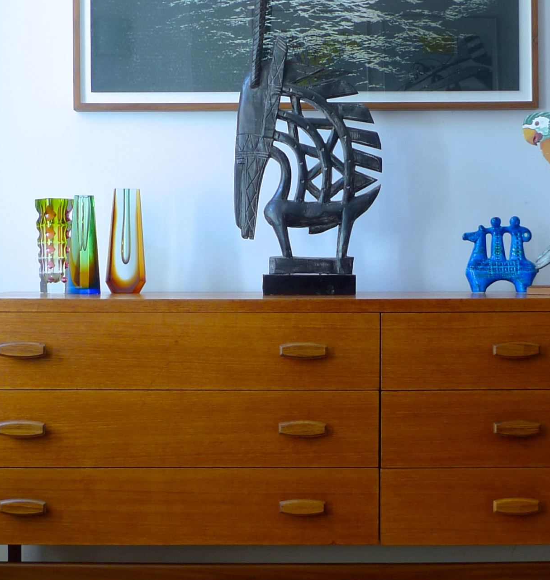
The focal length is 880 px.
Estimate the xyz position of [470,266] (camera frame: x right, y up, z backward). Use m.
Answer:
(0.47, 0.06, -2.08)

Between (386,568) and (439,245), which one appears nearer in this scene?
(386,568)

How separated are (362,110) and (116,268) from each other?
2.41ft

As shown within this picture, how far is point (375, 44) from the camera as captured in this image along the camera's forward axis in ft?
7.56

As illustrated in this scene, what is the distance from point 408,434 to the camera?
1.86 meters

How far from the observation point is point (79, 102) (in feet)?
7.64

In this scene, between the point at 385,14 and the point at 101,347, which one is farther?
the point at 385,14

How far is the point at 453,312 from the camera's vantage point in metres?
1.85

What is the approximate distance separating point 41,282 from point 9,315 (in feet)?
0.84

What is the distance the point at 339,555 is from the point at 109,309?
0.98 m

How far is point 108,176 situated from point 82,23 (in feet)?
1.35

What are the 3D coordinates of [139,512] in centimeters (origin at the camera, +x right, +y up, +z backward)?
(-28, -47, -187)

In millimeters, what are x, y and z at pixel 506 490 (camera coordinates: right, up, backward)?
(489, -421, -1856)

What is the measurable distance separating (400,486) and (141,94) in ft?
3.98

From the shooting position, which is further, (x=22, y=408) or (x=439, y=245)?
(x=439, y=245)

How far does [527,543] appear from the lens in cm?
184

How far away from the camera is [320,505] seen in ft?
6.09

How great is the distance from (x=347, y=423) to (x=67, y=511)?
618mm

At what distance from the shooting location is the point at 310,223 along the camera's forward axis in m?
2.09

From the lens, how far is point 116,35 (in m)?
2.32

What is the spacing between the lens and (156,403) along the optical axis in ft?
6.12
